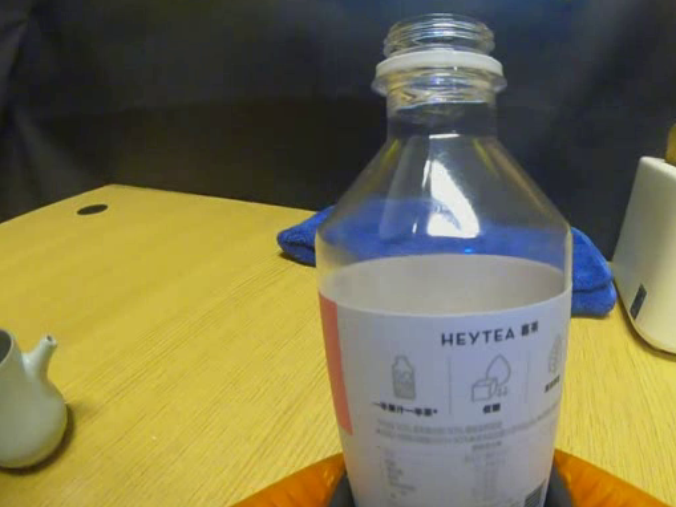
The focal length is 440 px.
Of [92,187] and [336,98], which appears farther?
[92,187]

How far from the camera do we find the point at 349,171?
52.0 cm

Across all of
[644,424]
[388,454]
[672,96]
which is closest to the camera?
[388,454]

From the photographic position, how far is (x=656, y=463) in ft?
0.498

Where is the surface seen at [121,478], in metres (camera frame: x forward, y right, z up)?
(0.172, -0.125, -0.126)

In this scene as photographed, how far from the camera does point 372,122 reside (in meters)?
0.487

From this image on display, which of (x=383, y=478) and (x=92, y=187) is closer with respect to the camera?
(x=383, y=478)

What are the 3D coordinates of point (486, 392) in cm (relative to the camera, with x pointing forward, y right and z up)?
(7.0, 2.6, -2.9)

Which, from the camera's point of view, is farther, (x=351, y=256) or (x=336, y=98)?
(x=336, y=98)

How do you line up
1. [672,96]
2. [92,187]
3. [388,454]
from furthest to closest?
[92,187], [672,96], [388,454]

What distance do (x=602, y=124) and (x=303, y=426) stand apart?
1.442ft

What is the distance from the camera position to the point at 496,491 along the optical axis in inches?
2.94

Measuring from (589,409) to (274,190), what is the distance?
486 mm

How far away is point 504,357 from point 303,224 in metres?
0.380

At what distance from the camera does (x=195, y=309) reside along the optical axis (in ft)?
1.104

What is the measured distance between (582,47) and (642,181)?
0.189 m

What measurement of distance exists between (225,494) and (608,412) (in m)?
0.224

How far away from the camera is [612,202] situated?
40.0cm

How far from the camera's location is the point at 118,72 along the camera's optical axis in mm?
625

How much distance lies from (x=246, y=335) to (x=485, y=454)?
249mm

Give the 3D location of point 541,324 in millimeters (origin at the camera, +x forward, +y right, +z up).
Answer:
(71, 38, -15)

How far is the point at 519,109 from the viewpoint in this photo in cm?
41.2

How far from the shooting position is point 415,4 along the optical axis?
416mm
